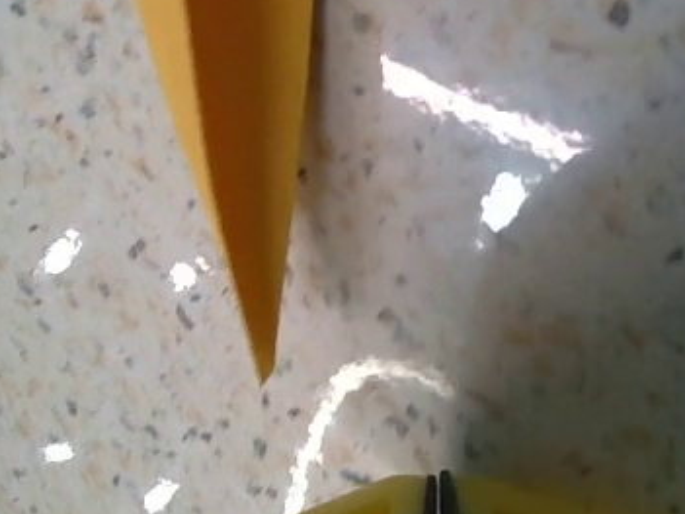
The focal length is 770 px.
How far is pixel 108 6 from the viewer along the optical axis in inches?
3.74

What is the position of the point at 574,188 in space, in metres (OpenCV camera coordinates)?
(0.022, -0.006, 0.069)

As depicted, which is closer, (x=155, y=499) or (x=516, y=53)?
(x=516, y=53)

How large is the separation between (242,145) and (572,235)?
0.033 m

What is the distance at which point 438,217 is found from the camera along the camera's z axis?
80mm

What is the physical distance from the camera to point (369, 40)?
0.075 meters

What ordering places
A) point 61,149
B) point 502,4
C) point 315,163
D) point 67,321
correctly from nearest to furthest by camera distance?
point 502,4 < point 315,163 < point 61,149 < point 67,321

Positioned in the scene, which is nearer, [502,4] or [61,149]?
[502,4]

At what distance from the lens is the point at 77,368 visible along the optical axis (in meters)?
0.139

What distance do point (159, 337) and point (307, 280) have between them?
0.035 m

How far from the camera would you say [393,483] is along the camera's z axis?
0.283ft

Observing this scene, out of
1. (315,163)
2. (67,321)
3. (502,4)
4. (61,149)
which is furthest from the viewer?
(67,321)

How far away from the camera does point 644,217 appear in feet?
0.218

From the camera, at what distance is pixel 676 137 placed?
2.43 inches

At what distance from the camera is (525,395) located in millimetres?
83

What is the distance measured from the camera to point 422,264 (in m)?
0.084

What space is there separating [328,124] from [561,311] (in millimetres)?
32

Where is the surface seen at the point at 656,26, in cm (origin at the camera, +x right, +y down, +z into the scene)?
(2.5, -1.9, 5.9)

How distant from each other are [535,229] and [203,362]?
0.200 feet

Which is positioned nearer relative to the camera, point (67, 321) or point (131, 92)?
point (131, 92)

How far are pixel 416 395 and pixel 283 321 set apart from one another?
20mm

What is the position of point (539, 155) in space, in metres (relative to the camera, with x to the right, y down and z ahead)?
(0.018, -0.010, 0.070)

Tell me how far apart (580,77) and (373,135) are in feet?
0.078
